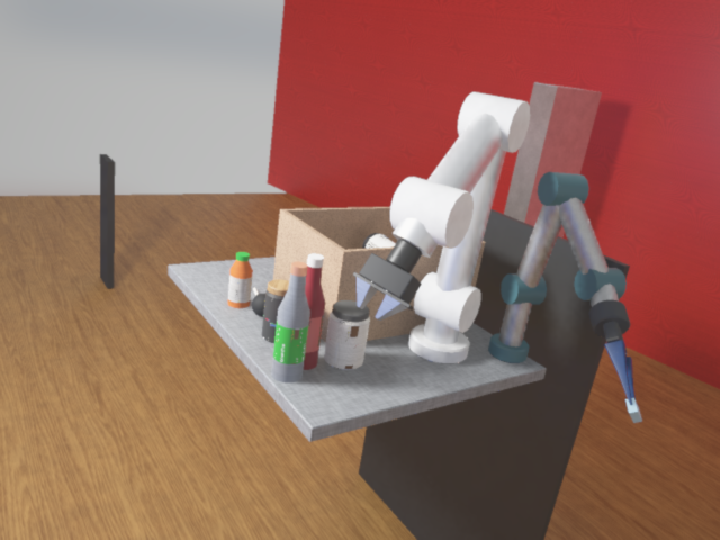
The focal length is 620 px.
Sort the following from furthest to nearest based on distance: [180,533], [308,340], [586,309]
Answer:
[180,533] → [586,309] → [308,340]

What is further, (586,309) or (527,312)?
(586,309)

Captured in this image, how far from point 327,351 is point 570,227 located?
54.9cm

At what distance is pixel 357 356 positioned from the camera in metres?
1.248

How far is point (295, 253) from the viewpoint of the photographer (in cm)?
144.9

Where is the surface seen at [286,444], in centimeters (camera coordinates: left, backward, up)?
(30.0, -251.8, -71.1)

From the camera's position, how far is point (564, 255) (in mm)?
1537

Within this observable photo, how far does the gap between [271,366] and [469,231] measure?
488 millimetres

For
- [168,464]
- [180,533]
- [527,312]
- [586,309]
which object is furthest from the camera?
[168,464]

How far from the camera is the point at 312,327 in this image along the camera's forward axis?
1.203 meters

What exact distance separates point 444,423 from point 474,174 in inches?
42.02

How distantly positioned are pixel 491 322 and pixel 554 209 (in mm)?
578

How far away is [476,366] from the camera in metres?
1.357

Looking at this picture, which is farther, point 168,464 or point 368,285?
point 168,464

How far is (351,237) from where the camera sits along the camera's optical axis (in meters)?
1.632

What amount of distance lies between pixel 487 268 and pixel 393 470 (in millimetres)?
893

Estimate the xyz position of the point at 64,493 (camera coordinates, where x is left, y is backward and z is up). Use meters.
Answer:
(1.002, -2.100, -0.758)

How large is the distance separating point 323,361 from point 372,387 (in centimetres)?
12.8

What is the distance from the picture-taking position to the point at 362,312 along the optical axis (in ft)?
4.049

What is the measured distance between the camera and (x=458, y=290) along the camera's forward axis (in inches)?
51.69

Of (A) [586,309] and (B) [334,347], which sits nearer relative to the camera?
(B) [334,347]

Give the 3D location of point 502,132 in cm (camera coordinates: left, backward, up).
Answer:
(-27.7, -120.6, 26.8)

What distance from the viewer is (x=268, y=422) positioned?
264.4cm
